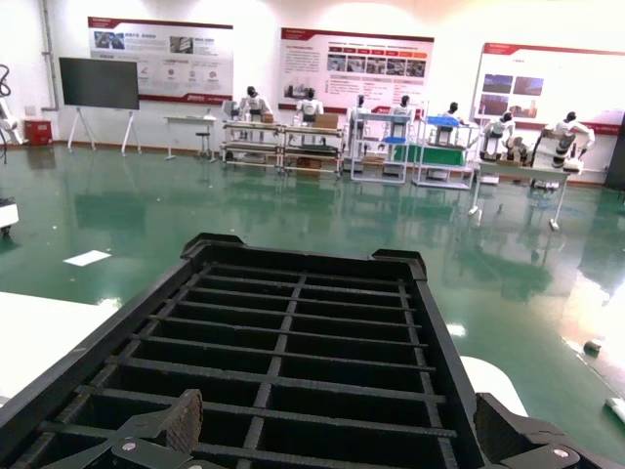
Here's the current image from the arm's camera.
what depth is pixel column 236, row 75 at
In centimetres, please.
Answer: 750.1 cm
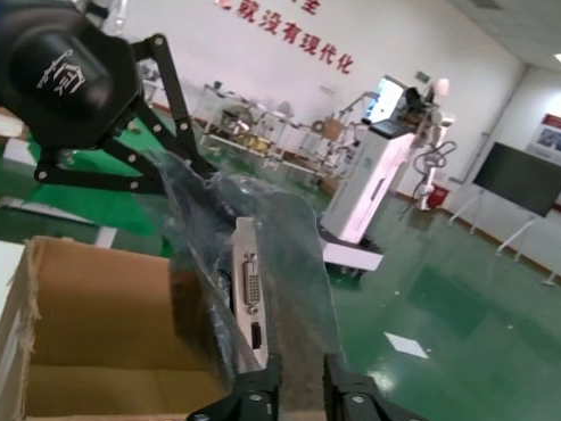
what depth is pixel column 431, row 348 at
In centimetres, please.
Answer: 298.7 cm
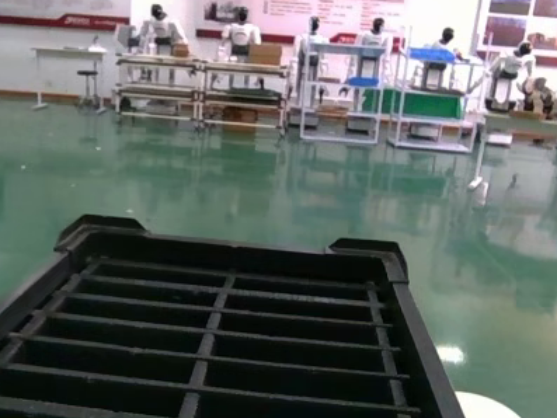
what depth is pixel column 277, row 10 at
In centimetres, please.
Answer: 745.6 cm
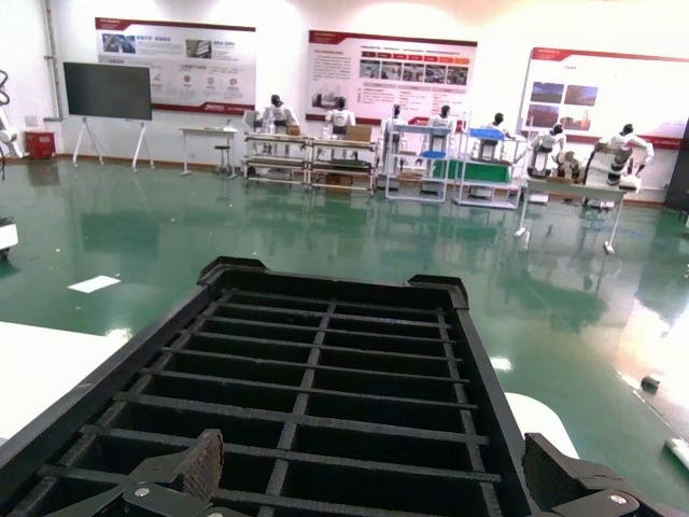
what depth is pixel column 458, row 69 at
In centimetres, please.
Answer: 708.5 cm
